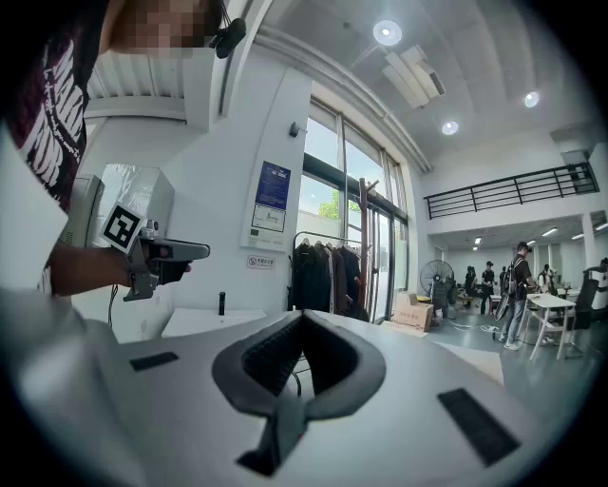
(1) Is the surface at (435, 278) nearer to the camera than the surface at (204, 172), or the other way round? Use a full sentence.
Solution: Between the surface at (204, 172) and the surface at (435, 278), the one more in the foreground is the surface at (204, 172).
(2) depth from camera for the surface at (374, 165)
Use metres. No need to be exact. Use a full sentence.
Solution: Relative to the camera, the surface at (374, 165) sits at a depth of 3.1 m.
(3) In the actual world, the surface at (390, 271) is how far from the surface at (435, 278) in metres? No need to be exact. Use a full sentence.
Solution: The Euclidean distance from the surface at (390, 271) to the surface at (435, 278) measures 1.2 m.
